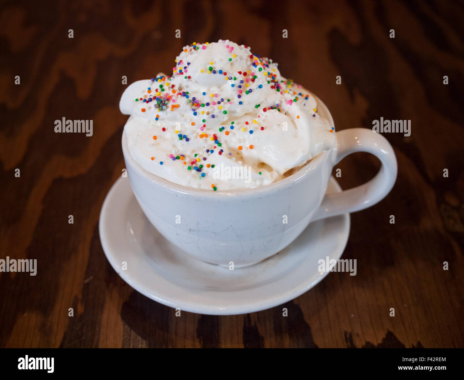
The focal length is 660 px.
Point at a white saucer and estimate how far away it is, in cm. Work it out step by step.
Position in the image: (205, 278)
Edge pixels: (105, 251), (326, 274)
Apparent span = √((326 - 105)² + (274 - 251)²) = 222 px
Real span ≈ 12.2 cm
Depth = focal length × real span / apparent span = 660 × 12.2 / 222 = 36.3 cm
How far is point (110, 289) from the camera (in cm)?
37.0
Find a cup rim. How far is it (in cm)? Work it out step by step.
Position in the image: (233, 191)
Edge pixels: (144, 177), (327, 154)
Apparent span = √((327 - 144)² + (177 - 154)²) = 184 px
Real span ≈ 8.8 cm
Depth = focal length × real span / apparent span = 660 × 8.8 / 184 = 31.6 cm
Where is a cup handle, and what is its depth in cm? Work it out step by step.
Position in the image: (369, 188)
Edge pixels: (338, 214), (379, 134)
Apparent span = √((379 - 338)² + (214 - 134)²) = 90 px
Real span ≈ 4.9 cm
Depth = focal length × real span / apparent span = 660 × 4.9 / 90 = 35.9 cm
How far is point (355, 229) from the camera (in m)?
0.406
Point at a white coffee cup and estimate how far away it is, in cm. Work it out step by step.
Position in the image: (263, 205)
Edge pixels: (155, 225), (397, 170)
Apparent span = √((397 - 155)² + (225 - 170)²) = 248 px
Real span ≈ 12.4 cm
Depth = focal length × real span / apparent span = 660 × 12.4 / 248 = 33.0 cm
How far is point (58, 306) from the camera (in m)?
0.361
